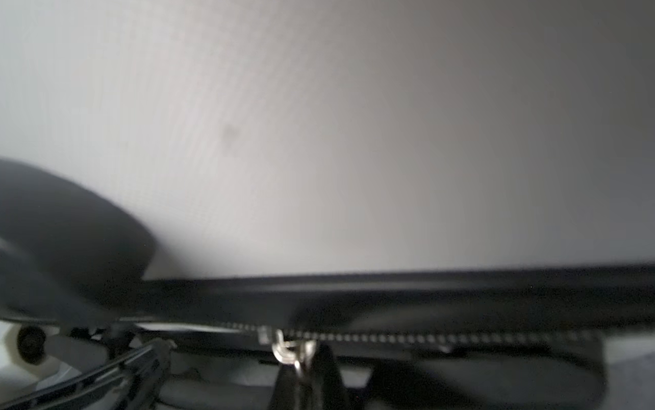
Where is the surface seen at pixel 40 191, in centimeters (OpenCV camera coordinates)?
(-4.7, -0.2, 5.3)

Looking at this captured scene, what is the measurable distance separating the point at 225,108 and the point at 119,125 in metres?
0.017

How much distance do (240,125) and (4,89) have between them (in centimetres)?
3.5

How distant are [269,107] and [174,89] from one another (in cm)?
1.3

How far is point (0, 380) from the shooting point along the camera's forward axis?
0.605ft

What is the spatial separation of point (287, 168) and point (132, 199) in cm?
2.8

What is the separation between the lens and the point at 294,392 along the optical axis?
0.256 ft

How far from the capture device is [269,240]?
0.066m

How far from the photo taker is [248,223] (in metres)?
0.062

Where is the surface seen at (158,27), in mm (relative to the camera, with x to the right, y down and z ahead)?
(-21, -21, 39)

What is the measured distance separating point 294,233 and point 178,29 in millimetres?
38

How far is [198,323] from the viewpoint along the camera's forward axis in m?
0.087

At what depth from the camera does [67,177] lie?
5.4 cm

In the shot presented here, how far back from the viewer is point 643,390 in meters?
0.135

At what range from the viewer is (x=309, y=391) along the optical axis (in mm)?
80

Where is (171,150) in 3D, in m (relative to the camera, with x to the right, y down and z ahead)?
(-0.023, -0.008, 0.048)

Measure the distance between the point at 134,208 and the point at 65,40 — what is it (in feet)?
0.088

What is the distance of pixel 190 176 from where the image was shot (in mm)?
52
